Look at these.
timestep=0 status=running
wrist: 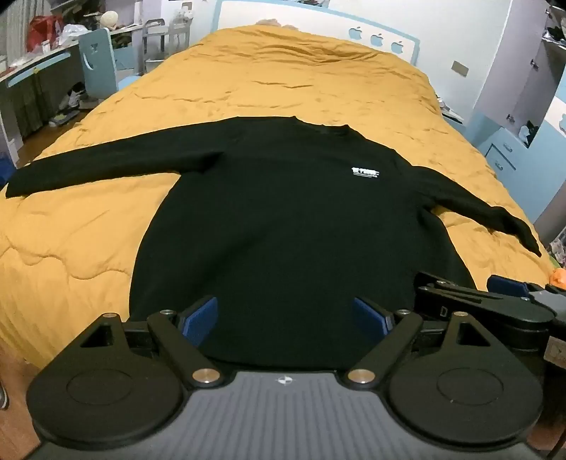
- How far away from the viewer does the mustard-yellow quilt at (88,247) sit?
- about 33.0 centimetres
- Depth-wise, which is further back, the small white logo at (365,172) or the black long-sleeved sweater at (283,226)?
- the small white logo
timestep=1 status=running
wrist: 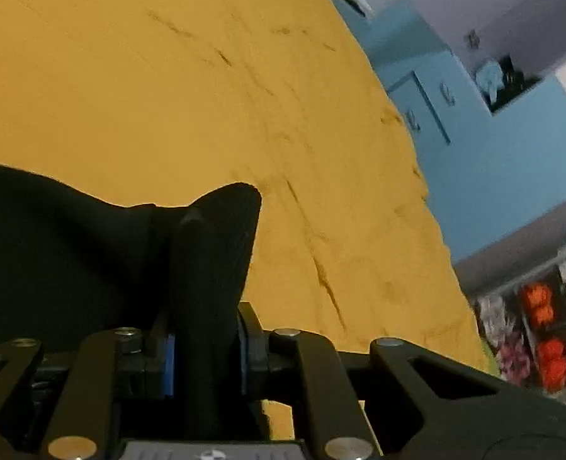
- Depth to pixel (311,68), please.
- about 62.2 centimetres
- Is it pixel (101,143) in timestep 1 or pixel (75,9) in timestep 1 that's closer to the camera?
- pixel (101,143) in timestep 1
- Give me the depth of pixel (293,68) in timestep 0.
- about 126.8 centimetres
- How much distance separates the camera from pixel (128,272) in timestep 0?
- about 33.7 centimetres
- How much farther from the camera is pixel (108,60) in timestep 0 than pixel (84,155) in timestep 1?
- 58.1 centimetres
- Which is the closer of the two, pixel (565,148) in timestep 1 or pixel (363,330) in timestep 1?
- pixel (363,330) in timestep 1
